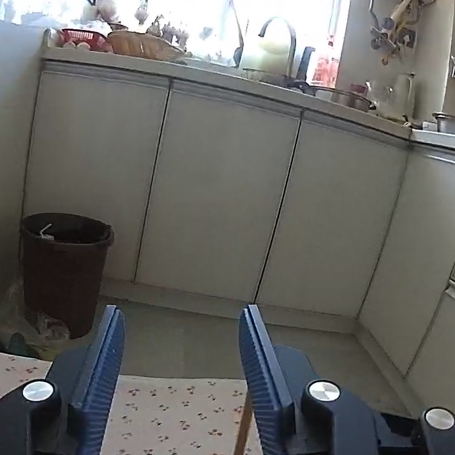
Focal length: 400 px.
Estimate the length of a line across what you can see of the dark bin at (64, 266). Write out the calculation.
Real span ≈ 21.5 cm
Edges: (22, 263), (100, 282)
Span in pixels = √((100 − 22)² + (282 − 263)²) = 80 px
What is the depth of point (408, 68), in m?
1.548
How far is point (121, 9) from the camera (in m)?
1.558
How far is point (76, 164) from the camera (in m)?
1.163
